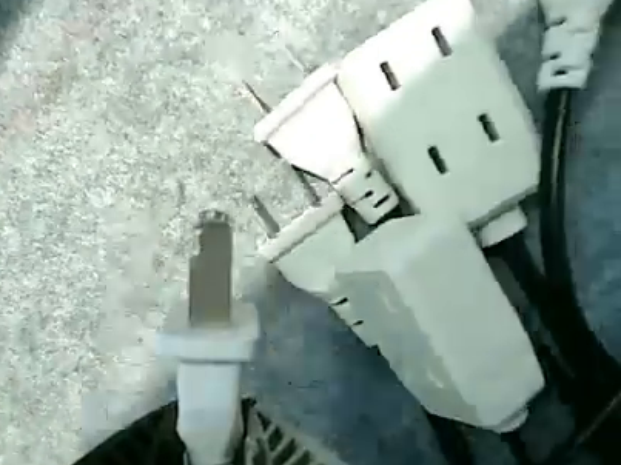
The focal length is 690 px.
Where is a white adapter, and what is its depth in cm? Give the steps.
Pixel: (430, 91)
Edge pixels: (382, 164), (518, 91)
Apparent size = √((518 − 382)² + (164 − 91)²) = 154 px
Physical size ≈ 3.2 cm
Distance = focal length × physical size / apparent size = 690 × 3.2 / 154 = 14.3 cm
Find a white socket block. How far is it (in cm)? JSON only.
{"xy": [430, 301], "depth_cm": 14.2}
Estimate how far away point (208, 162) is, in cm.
17.3
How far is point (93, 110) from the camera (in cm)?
17.6
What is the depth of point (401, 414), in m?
0.179
